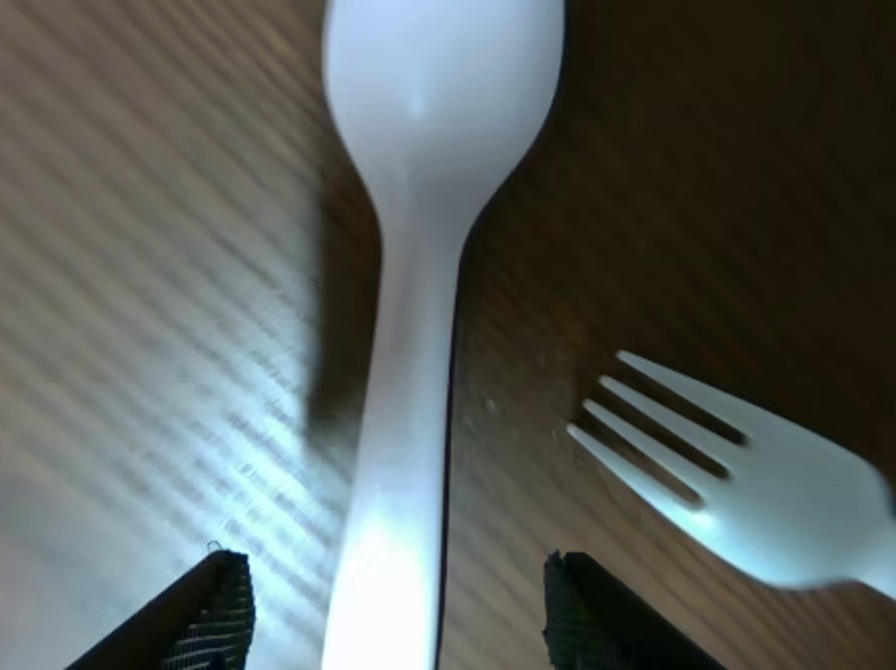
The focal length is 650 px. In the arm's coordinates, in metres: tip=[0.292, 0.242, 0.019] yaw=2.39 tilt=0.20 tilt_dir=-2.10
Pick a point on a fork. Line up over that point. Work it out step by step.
Fork: at (795, 519)
Where the gripper would land: (390, 503)
Gap right in the picture ≈ 0.068 m
Gap up in the picture ≈ 0.005 m, ignoring height (the point only appears below the landing spot because of the viewpoint)
Picture right, in the arm's axes = (cos(yaw), sin(yaw)) = (cos(2.39), sin(2.39)) = (-0.731, 0.683)
Picture up, in the arm's axes = (-sin(yaw), cos(yaw)) = (-0.683, -0.731)
Move = gap right × picture right + gap up × picture up = 0.068 × (-0.731, 0.683) + 0.005 × (-0.683, -0.731) = (-0.053, 0.043) m
Goal = tip + move = (0.292, 0.242) + (-0.053, 0.043) = (0.239, 0.285) m
Distance to move = √((-0.053)² + 0.043²) = 0.068 m
Lined up already (within 0.02 m)? 0.068 ≥ 0.02, so no
